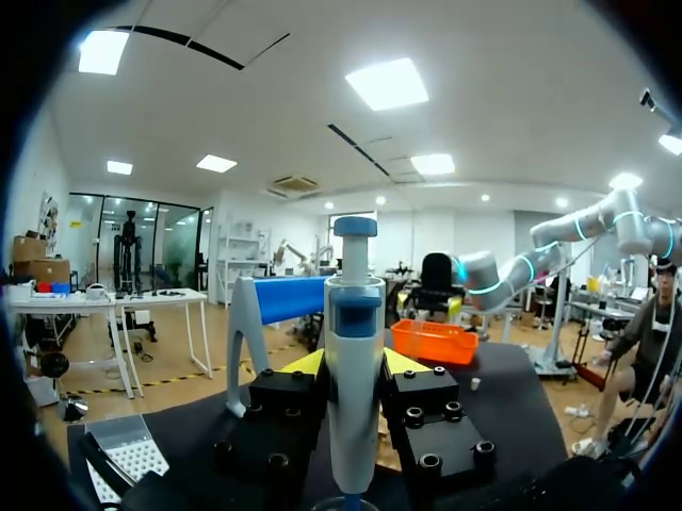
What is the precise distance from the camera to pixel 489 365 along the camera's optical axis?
57.5cm

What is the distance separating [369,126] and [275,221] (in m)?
3.820

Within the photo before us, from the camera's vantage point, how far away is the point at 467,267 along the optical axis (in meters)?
0.565

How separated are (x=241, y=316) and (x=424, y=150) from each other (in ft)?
10.417

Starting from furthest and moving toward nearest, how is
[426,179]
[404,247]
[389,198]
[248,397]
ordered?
[404,247] > [389,198] > [426,179] > [248,397]

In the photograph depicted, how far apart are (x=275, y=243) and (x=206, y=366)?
4056 mm

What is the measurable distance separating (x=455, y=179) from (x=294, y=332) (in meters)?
3.699

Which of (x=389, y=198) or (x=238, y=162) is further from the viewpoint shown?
(x=389, y=198)

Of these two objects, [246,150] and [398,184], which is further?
[398,184]

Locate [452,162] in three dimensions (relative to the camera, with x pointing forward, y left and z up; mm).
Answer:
(2920, -1506, 1568)

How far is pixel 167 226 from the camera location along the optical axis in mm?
4114

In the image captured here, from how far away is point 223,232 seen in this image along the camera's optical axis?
4.226m

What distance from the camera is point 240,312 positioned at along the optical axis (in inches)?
11.38

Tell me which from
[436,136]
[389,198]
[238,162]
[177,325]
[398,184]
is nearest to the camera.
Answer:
[436,136]

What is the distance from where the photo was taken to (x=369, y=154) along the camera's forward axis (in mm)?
3013

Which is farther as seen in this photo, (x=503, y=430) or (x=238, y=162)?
(x=238, y=162)

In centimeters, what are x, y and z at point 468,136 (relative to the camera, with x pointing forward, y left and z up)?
(216.0, -140.8, 157.6)

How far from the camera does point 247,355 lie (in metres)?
2.145

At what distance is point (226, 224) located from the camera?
4270 mm

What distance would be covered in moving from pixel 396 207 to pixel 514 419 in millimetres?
5643

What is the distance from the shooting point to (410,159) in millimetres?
2985

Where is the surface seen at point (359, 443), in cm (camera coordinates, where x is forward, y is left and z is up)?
(8.9, -0.4, -9.0)

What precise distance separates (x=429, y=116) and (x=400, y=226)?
3927 millimetres
